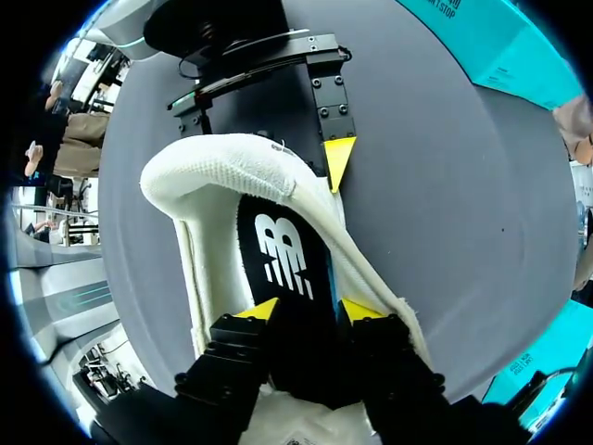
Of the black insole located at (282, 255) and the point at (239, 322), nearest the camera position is the point at (239, 322).
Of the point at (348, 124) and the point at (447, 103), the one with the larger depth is the point at (447, 103).
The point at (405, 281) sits 0.145 m from the camera.
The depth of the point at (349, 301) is 0.103 m.
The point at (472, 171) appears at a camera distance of 0.131 m.
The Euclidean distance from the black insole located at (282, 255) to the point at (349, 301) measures 0.048 m.
